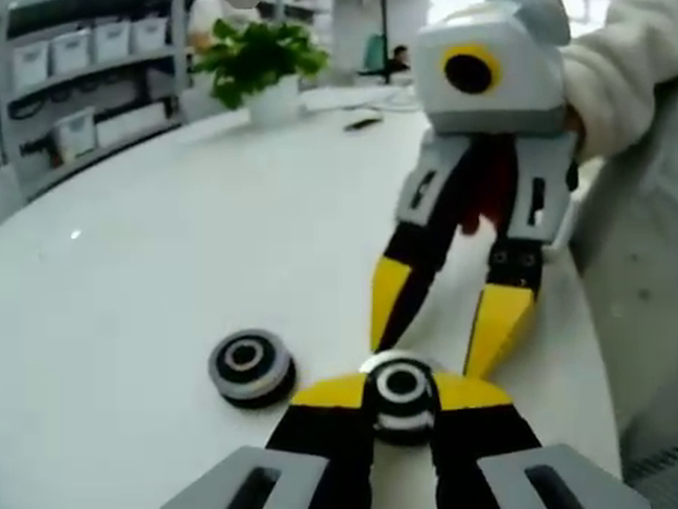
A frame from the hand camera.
How far is point (551, 349) from where the picture was taken? Round it.
=> about 14 cm
Guess how far point (153, 262) is from the lens. Round it.
=> about 26 cm
How far into the scene is point (290, 260), counting from the camera? Round it.
=> about 25 cm
Checking: how far is point (490, 136) from my camera right now? Round it.
=> about 15 cm
Is point (133, 358) further away from the camera than point (536, 422)?
=> yes
Report the point-to-point distance between point (357, 189) and point (536, 422). Round it.
=> about 29 cm
